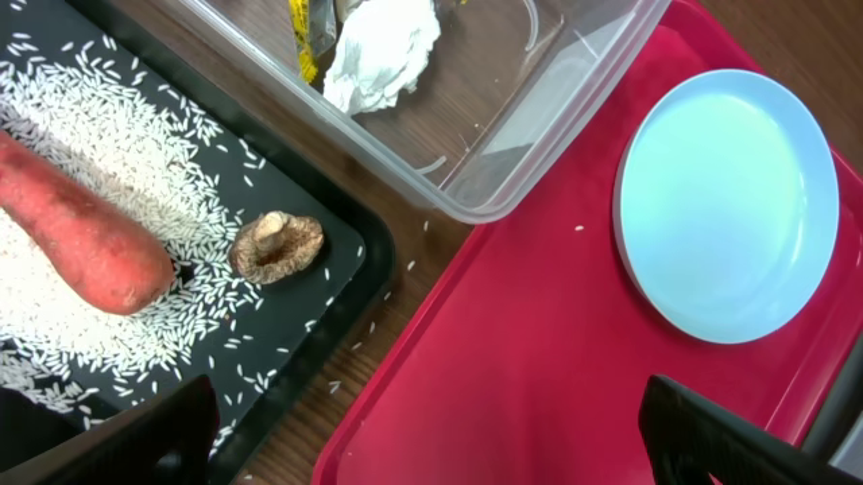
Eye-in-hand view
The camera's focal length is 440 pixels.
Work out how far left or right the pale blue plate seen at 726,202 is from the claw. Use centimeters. 21.4 cm right
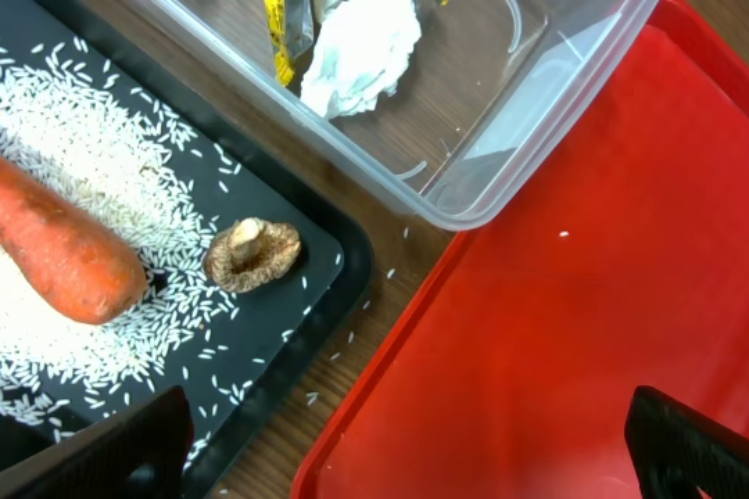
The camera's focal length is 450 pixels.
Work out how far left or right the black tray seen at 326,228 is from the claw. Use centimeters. 4.7 cm left
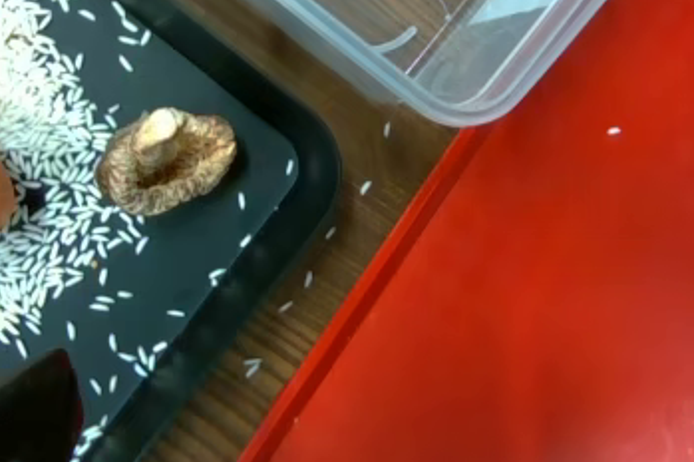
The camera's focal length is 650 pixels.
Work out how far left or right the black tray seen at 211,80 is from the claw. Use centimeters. 6.9 cm left
